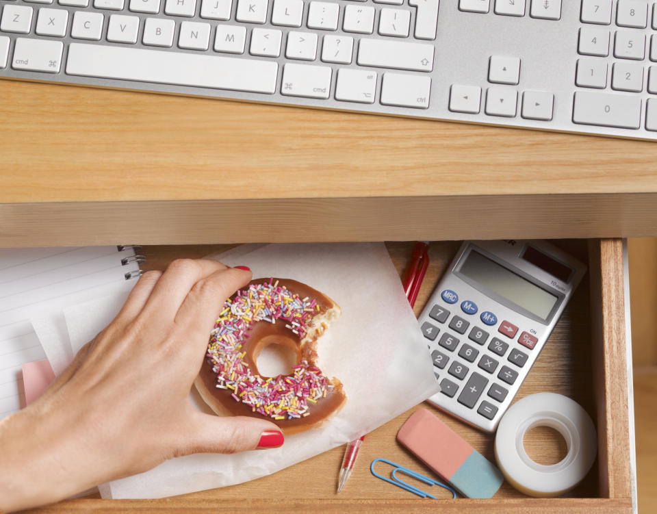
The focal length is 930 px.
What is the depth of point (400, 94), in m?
0.435
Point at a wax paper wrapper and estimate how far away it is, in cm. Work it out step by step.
Pixel: (342, 350)
Edges: (115, 497), (400, 287)
Span in the image = √((400 - 115)² + (497 - 287)²) = 354 px
True span ≈ 20.6 cm
Depth = focal length · true span / span in the image = 930 · 20.6 / 354 = 54.1 cm
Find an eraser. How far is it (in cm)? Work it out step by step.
Pixel: (449, 455)
Edges: (406, 421), (495, 492)
Span in the image = √((495 - 406)² + (492 - 421)²) = 114 px
True span ≈ 6.4 cm
Depth = focal length · true span / span in the image = 930 · 6.4 / 114 = 52.2 cm
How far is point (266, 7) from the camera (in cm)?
43.8
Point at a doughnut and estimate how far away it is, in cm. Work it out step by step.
Pixel: (260, 331)
Edges: (269, 420), (272, 278)
Span in the image = √((272 - 269)² + (420 - 278)²) = 142 px
True span ≈ 8.1 cm
Depth = focal length · true span / span in the image = 930 · 8.1 / 142 = 53.0 cm
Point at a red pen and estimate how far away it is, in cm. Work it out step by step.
Pixel: (411, 294)
Edges: (337, 491), (426, 243)
Span in the image = √((426 - 337)² + (491 - 243)²) = 263 px
True span ≈ 15.7 cm
Depth = focal length · true span / span in the image = 930 · 15.7 / 263 = 55.5 cm
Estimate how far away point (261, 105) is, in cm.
43.8
